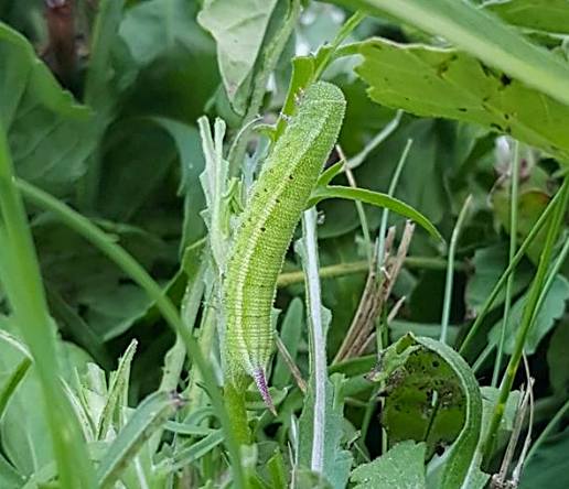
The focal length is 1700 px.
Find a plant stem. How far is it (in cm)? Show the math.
Pixel: (315, 337)
Edge pixels: (311, 207), (320, 471)
Apparent size = √((320 − 311)² + (471 − 207)²) = 264 px
Physical size ≈ 3.9 cm
Depth = focal length × physical size / apparent size = 1700 × 3.9 / 264 = 25.1 cm
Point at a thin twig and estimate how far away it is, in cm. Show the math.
Pixel: (291, 365)
Edge pixels: (277, 336), (306, 392)
Apparent size = √((306 − 277)² + (392 − 336)²) = 63 px
Physical size ≈ 1.0 cm
Depth = focal length × physical size / apparent size = 1700 × 1.0 / 63 = 27.0 cm
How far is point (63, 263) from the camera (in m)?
0.367
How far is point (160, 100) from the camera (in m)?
0.395
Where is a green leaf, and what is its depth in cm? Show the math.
Pixel: (374, 202)
Edge pixels: (315, 188), (441, 236)
Apparent size = √((441 − 315)² + (236 − 188)²) = 135 px
Physical size ≈ 2.0 cm
Depth = focal length × physical size / apparent size = 1700 × 2.0 / 135 = 25.2 cm
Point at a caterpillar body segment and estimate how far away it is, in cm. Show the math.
Pixel: (275, 229)
Edge pixels: (231, 379), (321, 82)
Apparent size = √((321 − 231)² + (379 − 82)²) = 310 px
Physical size ≈ 4.3 cm
Depth = focal length × physical size / apparent size = 1700 × 4.3 / 310 = 23.6 cm
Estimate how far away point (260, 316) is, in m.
0.234
